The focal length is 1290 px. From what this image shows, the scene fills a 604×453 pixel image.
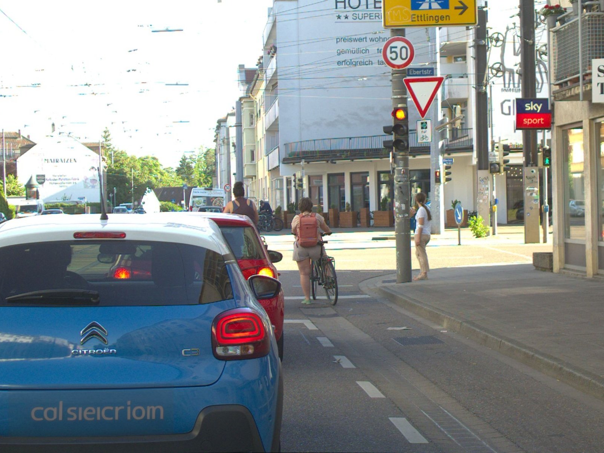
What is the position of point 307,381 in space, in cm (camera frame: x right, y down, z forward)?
(5, 136, 1145)

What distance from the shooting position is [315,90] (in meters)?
73.9

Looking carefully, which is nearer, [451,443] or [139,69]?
[451,443]

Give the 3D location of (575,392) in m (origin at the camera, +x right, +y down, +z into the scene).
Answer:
(2.19, 1.32, 10.41)

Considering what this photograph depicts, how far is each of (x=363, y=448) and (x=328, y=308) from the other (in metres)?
11.6

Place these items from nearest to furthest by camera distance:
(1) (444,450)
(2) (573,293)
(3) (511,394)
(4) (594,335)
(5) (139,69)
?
(1) (444,450) → (3) (511,394) → (4) (594,335) → (2) (573,293) → (5) (139,69)

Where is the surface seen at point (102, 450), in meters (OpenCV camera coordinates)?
(-0.85, 0.95, 5.49)

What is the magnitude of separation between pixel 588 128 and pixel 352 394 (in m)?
13.1

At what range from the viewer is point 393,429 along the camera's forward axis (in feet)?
29.5

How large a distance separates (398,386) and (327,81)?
6328 cm

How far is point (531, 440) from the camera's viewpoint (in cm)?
852

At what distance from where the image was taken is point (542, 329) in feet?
46.5

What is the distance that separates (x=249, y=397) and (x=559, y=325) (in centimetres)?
939

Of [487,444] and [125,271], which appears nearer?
[125,271]

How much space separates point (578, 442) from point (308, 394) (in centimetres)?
285

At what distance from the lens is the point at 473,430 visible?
9013mm

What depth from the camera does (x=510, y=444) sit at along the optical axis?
8539mm

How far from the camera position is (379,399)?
407 inches

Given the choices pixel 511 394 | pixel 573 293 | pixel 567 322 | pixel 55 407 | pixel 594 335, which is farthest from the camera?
pixel 573 293

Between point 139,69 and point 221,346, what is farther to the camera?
point 139,69

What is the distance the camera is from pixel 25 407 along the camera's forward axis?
216 inches

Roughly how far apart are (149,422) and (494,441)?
3682 millimetres

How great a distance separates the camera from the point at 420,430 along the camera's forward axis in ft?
29.5
